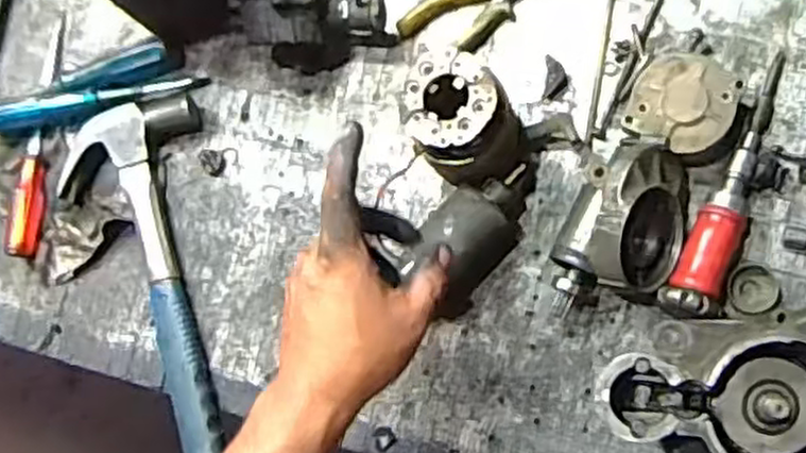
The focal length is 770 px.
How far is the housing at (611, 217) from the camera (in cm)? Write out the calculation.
Edge pixels: (646, 143), (563, 314)
Physical span across the view ≈ 14.7 cm
Apparent span = √((646 - 563)² + (314 - 143)²) = 190 px
Depth = focal length × physical span / apparent span = 770 × 14.7 / 190 = 59.6 cm
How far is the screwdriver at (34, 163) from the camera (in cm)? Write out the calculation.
Edge pixels: (64, 11), (15, 257)
Physical span across the view ≈ 22.4 cm
Apparent span = √((64 - 15)² + (257 - 11)²) = 251 px
Depth = focal length × physical span / apparent span = 770 × 22.4 / 251 = 68.7 cm
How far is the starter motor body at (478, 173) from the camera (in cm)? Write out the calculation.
Edge pixels: (475, 54), (442, 318)
Physical span across the view ≈ 20.5 cm
Apparent span = √((475 - 442)² + (318 - 54)²) = 266 px
Depth = focal length × physical span / apparent span = 770 × 20.5 / 266 = 59.3 cm
